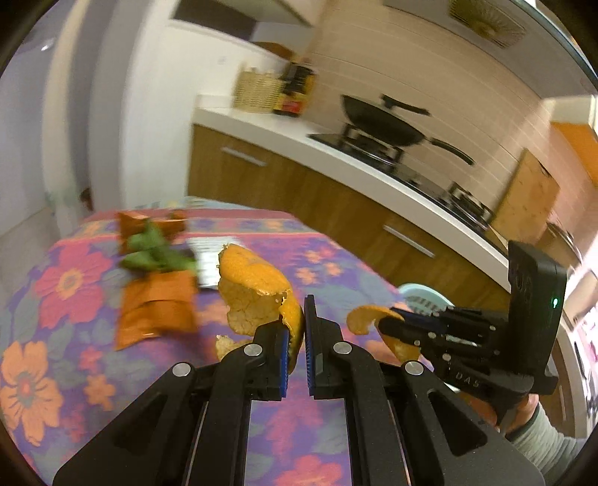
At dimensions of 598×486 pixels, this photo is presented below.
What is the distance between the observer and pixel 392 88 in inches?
30.73

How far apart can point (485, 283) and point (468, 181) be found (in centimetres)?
61.3

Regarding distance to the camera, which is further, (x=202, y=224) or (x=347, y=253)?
(x=347, y=253)

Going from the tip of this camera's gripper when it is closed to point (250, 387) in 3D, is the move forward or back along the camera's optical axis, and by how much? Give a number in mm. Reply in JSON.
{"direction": "back", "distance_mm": 68}

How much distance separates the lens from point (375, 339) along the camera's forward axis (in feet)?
0.870

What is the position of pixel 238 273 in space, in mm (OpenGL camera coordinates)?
(-30, -13, -111)

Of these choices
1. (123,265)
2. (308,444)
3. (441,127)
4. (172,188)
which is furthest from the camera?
(441,127)

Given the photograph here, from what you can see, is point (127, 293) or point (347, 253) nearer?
point (127, 293)

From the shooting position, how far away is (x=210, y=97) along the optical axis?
564 mm

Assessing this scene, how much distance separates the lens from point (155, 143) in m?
0.496

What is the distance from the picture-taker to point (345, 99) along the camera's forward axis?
60.5 centimetres

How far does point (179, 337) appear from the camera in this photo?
0.193m

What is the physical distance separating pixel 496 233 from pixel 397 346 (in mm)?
979

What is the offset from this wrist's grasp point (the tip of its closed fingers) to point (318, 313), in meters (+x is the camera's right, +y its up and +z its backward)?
(0.024, -0.046, -0.144)

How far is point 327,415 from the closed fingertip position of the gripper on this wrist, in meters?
0.137

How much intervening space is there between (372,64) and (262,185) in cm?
80.1

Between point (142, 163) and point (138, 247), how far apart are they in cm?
46.7

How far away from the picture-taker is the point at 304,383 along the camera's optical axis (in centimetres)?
19.9

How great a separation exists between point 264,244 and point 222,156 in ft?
1.339

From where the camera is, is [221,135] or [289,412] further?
[221,135]

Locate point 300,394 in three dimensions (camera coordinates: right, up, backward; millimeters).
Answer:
(1, -141, -189)

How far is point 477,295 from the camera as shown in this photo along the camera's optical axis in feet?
1.578

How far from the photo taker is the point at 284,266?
31.7 cm

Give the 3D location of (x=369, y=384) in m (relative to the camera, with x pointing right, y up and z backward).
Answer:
(0.021, -0.040, -0.057)

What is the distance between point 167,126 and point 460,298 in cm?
94.2

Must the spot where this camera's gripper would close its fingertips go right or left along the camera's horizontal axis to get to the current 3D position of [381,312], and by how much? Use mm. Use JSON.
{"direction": "right", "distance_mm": 72}

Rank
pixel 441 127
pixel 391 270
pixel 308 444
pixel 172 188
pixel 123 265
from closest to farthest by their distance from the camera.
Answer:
1. pixel 308 444
2. pixel 123 265
3. pixel 391 270
4. pixel 172 188
5. pixel 441 127
